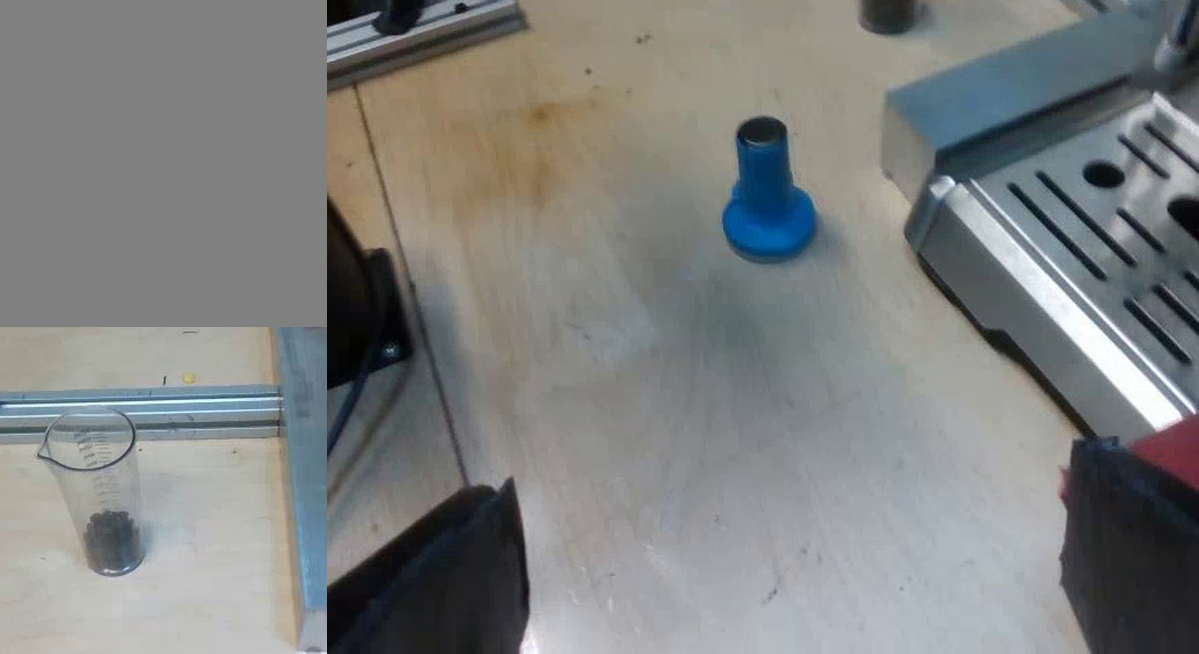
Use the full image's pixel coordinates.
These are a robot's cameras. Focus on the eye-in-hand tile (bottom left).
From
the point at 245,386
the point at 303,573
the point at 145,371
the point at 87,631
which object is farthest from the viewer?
the point at 145,371

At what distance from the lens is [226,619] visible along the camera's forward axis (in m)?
0.45

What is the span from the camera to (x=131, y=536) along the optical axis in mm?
449

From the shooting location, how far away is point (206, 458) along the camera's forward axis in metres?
0.54

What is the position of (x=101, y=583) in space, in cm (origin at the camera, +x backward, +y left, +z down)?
(-47.0, 4.1, 6.3)

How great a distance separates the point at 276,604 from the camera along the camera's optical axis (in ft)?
1.48

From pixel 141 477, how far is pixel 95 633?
134 mm

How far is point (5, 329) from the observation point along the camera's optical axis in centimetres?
66.1

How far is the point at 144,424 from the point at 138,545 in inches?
4.67

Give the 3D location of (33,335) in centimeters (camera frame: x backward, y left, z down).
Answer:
(-65.2, 11.9, -14.2)

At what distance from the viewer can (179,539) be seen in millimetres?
490

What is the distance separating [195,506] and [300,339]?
0.514ft

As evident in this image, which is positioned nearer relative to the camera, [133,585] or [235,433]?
[133,585]

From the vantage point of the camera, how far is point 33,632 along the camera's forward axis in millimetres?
450

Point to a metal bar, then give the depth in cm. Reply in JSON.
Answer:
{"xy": [326, 507], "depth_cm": 43.4}

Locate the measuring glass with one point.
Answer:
(100, 495)

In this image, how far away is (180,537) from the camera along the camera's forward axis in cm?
49.1

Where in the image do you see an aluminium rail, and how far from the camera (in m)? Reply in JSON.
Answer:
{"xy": [36, 414], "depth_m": 0.540}

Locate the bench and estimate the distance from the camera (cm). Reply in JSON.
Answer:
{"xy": [187, 634], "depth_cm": 44.1}

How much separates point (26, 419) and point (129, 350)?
0.440ft

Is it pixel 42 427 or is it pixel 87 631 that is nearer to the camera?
pixel 87 631
